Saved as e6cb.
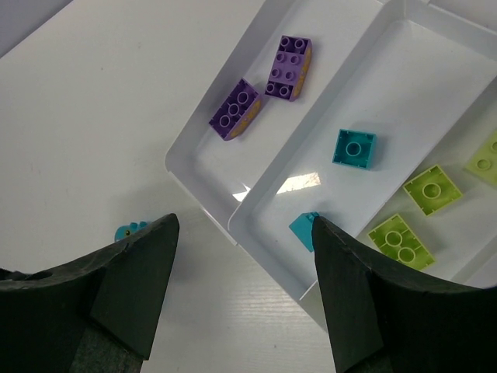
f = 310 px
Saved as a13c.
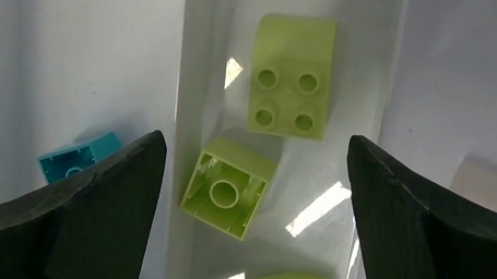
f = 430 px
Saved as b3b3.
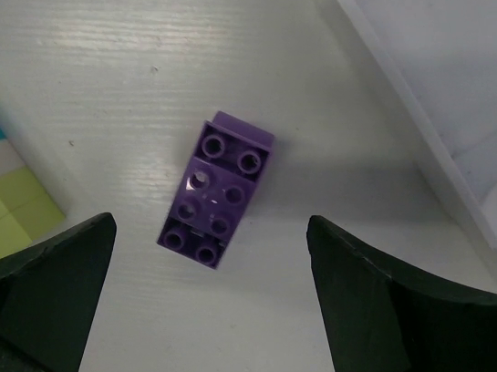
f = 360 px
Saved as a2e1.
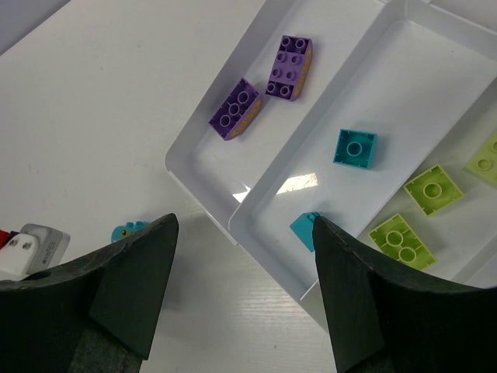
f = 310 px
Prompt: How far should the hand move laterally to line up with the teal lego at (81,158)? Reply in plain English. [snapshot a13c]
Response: 8.2cm to the left to line up with the teal lego at (81,158).

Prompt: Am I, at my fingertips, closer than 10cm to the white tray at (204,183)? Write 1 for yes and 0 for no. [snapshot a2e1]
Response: 0

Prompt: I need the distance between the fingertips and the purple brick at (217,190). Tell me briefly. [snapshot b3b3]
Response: That's about 1.5cm.

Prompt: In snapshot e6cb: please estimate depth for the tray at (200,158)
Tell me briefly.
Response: Maybe 37.2cm.

